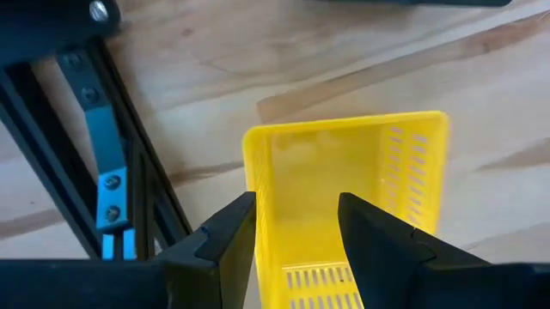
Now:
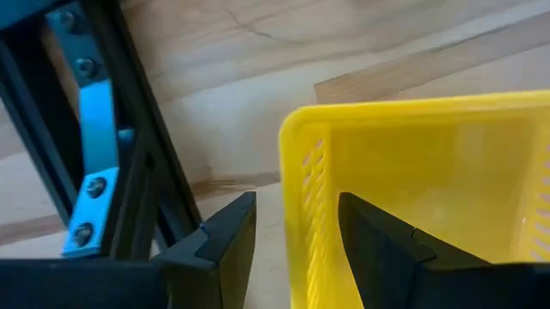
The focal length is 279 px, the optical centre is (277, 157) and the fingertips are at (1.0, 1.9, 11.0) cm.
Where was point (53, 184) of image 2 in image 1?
[52, 184]
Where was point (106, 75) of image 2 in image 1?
[107, 102]
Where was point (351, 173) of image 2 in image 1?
[284, 166]
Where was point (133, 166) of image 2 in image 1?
[134, 165]
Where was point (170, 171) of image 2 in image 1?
[154, 167]
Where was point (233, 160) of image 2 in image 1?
[199, 156]
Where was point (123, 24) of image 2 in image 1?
[110, 59]
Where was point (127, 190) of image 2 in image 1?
[134, 182]
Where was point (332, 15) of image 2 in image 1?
[264, 58]
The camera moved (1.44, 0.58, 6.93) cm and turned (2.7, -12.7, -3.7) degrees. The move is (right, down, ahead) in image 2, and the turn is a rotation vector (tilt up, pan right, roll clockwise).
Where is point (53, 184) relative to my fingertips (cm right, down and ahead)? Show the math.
In image 1: (52, 184)
Lens distortion: small
With the camera's turn undone = (52, 184) rotated by (-2.7, 12.7, 3.7) degrees = (138, 182)
Disparity in x = 138 - 53 = 85 px
Pixels from centre = 138 - 277 = -139 px
Depth = (focal length * move right - pixels from centre * move ahead) / disparity = (279 * 1.44 - (-139) * 6.93) / 85 = (401.76 - (-963.27)) / 85 = 1365.03 / 85 = 16.1 cm
Right of the camera ~ -13.1 cm
Down from the camera ~ 1.6 cm
Offset = (right, down, depth) - fingertips = (-13.1, 1.6, 16.1) - (1.0, 1.9, 11.0) = (-14.1, -0.3, 5.1) cm
Would closing now pinch that exact spot? no
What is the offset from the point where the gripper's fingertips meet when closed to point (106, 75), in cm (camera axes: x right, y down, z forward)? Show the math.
In image 1: (107, 102)
Lens distortion: small
With the camera's turn undone = (107, 102) rotated by (-2.7, 12.7, 3.7) degrees = (187, 112)
Disparity in x = 187 - 106 = 81 px
Pixels from centre = 187 - 277 = -90 px
Depth = (focal length * move right - pixels from centre * move ahead) / disparity = (279 * 1.44 - (-90) * 6.93) / 81 = (401.76 - (-623.7)) / 81 = 1025.46 / 81 = 12.7 cm
Right of the camera = (x - centre x) * depth / focal length = (106 - 277) * 12.7 / 279 = -7.8 cm
Down from the camera = (y - centre y) * depth / focal length = (75 - 157) * 12.7 / 279 = -3.7 cm
Offset = (right, down, depth) - fingertips = (-7.8, -3.7, 12.7) - (1.0, 1.9, 11.0) = (-8.8, -5.6, 1.7) cm
Would closing now pinch that exact spot? no
